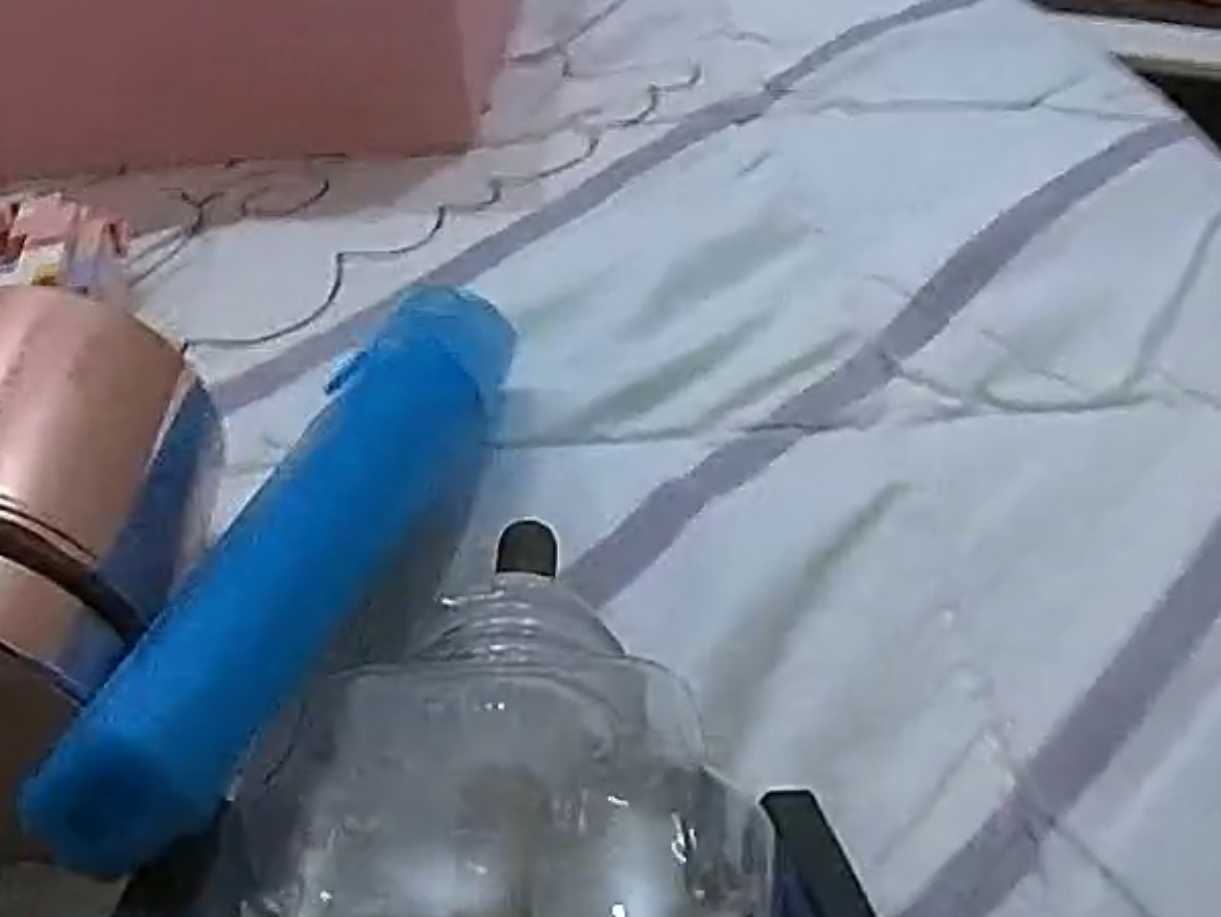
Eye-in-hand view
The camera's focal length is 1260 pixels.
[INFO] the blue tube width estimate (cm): 1.4
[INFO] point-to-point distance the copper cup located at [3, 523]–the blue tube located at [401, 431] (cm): 4.3
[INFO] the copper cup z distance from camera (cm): 11.8
